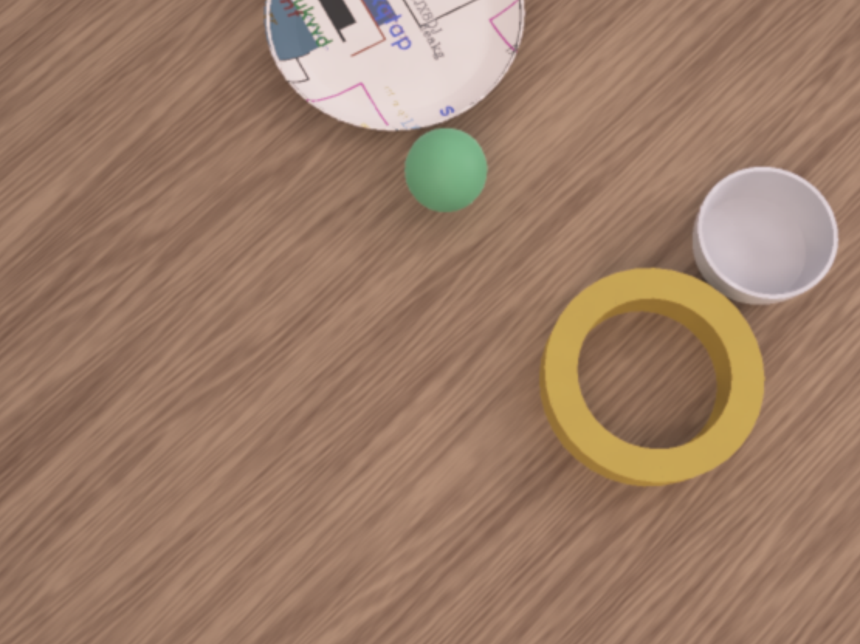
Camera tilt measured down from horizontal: 75°
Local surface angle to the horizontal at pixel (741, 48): 0°
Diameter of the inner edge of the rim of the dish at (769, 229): 6.6 cm
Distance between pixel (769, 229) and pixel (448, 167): 17.7 cm
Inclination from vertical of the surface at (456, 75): 90°
